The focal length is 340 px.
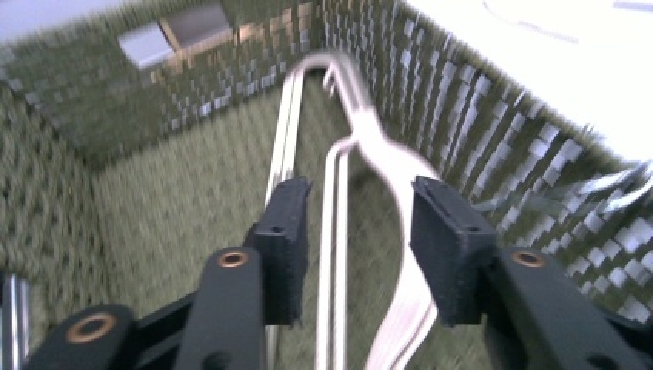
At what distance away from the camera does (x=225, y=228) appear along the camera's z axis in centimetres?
26.1

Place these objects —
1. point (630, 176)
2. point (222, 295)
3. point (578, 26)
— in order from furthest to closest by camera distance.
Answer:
point (578, 26) > point (630, 176) > point (222, 295)

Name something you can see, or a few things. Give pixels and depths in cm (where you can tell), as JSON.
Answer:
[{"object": "hangers", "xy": [385, 162]}, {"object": "basket wall", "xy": [478, 131], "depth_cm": 19.2}]

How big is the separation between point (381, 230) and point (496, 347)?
0.177m

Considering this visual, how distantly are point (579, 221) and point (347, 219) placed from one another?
5.56 inches

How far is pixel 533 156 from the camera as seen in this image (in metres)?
0.164

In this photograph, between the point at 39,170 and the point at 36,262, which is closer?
the point at 36,262

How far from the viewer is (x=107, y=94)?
0.267m

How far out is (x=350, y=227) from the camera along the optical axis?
249 millimetres

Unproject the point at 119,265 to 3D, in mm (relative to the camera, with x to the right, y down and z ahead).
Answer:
(-160, 62, 255)

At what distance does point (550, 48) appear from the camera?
336 mm

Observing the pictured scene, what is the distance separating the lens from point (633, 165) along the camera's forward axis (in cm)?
12.5

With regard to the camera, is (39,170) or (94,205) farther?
(94,205)

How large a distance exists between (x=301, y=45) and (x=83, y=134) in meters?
0.207

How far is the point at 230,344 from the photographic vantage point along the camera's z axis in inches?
1.96

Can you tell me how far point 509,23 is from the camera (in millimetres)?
363

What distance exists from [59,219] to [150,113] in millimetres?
118

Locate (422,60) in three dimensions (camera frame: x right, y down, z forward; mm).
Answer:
(60, -77, 207)
